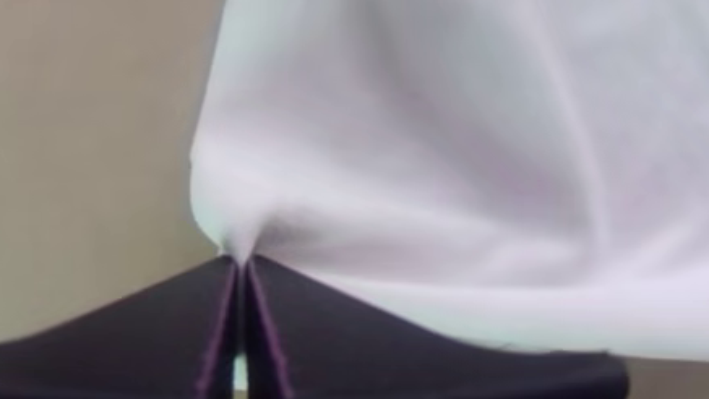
How far apart, point to point, are the surface at column 388, row 163 and the t-shirt at column 507, row 98 in meters? Reply in plain English.
About 0.047 m apart.
Relative to the camera, is the surface at column 31, row 75 nearer than the t-shirt at column 507, row 98? Yes or no?
Yes.
the surface at column 471, row 289 vs the surface at column 25, row 201, which is further away
Reply in plain English.
The surface at column 471, row 289 lies farther out.
